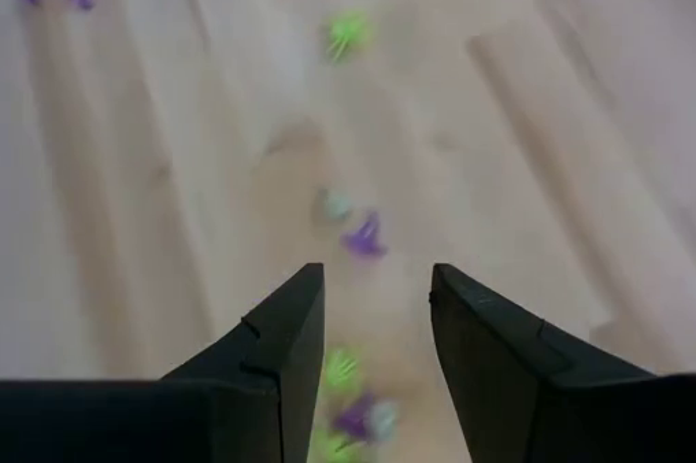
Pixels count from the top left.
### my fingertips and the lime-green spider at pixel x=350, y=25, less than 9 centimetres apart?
No.

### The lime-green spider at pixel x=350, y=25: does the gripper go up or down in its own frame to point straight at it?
Up.

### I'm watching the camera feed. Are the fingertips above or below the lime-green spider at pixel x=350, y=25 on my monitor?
Below.

